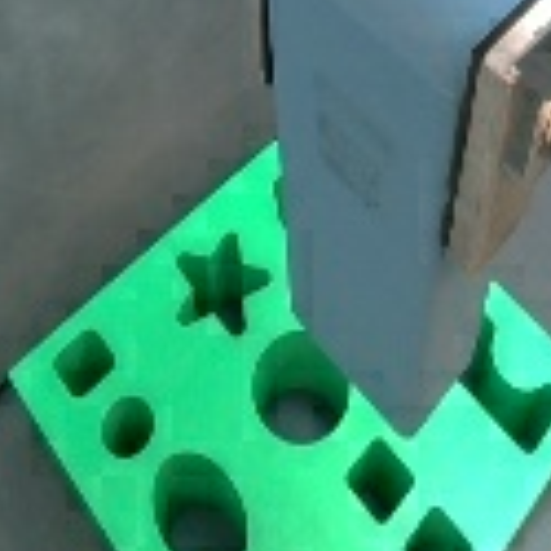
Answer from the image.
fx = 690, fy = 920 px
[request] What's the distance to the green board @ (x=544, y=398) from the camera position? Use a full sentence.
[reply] The image puts the green board @ (x=544, y=398) at a depth of 383 mm.
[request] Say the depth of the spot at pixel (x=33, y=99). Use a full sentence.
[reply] The camera's distance to the spot at pixel (x=33, y=99) comes out to 429 mm.
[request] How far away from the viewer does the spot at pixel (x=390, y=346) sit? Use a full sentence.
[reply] In camera coordinates, the spot at pixel (x=390, y=346) has a depth of 174 mm.
